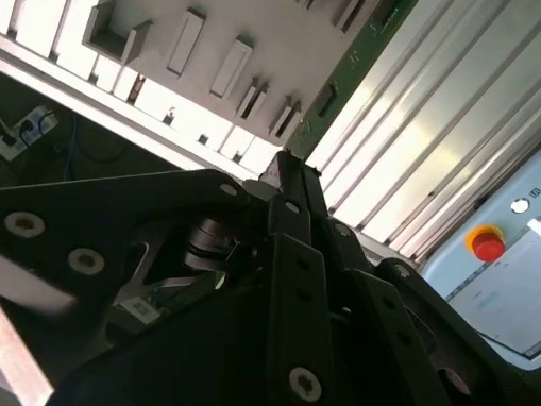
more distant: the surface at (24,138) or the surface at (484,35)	surface at (24,138)
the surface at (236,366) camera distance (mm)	71
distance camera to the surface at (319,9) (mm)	356
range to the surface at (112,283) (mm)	72
